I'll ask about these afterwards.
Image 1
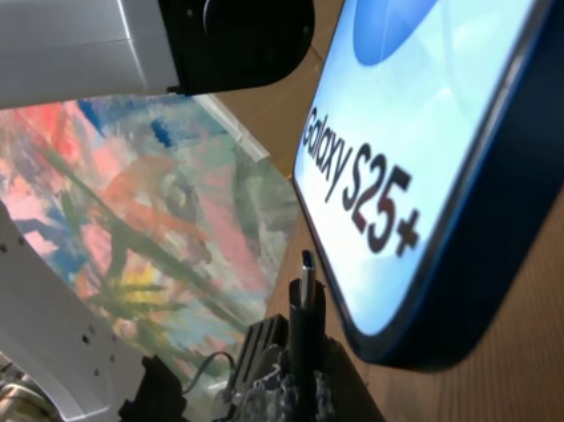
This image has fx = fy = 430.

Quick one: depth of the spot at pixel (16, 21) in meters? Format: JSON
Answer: {"value_m": 0.185}
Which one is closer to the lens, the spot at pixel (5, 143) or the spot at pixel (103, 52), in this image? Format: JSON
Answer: {"value": "spot at pixel (103, 52)"}
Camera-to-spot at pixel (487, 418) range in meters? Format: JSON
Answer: {"value_m": 0.307}
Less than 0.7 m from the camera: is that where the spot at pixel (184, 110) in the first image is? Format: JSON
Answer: {"value": false}
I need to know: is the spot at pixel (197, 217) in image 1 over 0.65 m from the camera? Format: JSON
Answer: {"value": true}
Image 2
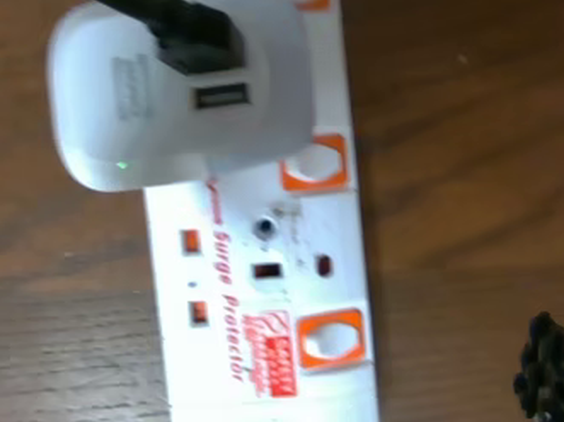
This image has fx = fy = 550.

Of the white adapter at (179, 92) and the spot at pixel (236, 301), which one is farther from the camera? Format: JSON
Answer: {"value": "spot at pixel (236, 301)"}
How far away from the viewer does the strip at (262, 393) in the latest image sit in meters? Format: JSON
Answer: {"value_m": 0.171}
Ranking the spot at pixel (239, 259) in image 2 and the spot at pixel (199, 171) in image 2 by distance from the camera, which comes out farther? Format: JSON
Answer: {"value": "spot at pixel (239, 259) in image 2"}
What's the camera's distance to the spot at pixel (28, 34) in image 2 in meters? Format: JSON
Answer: {"value_m": 0.188}
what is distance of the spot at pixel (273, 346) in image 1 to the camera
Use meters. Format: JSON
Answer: {"value_m": 0.538}
